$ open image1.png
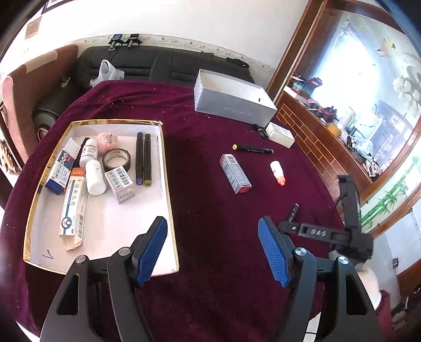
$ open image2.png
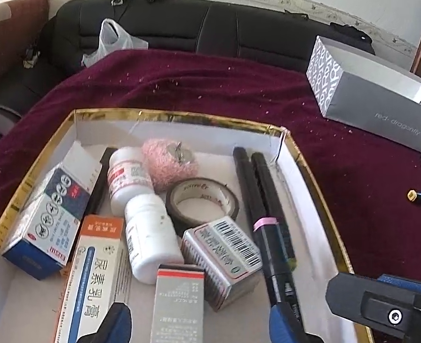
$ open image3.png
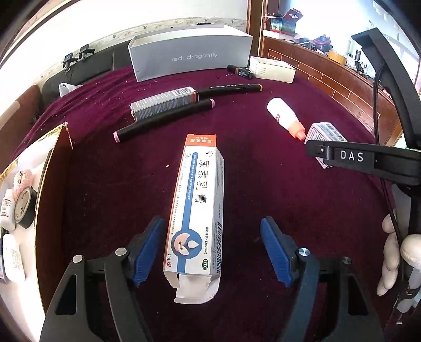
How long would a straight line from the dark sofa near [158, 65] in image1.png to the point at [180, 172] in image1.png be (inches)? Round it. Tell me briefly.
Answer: I get 51 inches.
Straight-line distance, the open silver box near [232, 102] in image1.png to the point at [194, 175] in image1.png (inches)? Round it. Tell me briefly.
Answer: About 12 inches, straight-line.
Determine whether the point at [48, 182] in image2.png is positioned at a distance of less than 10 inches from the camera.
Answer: Yep
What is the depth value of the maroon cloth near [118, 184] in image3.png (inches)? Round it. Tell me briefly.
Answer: The maroon cloth near [118, 184] in image3.png sits about 6 inches away.
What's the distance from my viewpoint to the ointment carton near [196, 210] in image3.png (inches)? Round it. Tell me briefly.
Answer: Around 4 inches.
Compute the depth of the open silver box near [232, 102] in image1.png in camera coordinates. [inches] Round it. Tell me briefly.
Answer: Maybe 19 inches.
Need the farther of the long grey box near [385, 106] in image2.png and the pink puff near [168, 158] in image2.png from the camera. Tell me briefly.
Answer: The long grey box is further.
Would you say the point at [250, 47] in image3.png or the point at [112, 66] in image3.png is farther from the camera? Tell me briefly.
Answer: The point at [112, 66] in image3.png, I'd say.
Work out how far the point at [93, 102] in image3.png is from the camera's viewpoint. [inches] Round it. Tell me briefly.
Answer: Around 11 inches.
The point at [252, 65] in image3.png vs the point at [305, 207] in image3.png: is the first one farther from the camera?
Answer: Yep
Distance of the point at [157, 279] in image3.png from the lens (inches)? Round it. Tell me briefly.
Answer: That's 4 inches.
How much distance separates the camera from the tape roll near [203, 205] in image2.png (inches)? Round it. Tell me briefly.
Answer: About 9 inches.
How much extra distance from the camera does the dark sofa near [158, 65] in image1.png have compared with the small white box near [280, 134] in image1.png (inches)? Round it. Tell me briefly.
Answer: The dark sofa near [158, 65] in image1.png sits 22 inches further back.
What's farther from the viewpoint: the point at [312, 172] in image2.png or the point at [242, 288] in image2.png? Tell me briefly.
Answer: The point at [312, 172] in image2.png lies farther out.
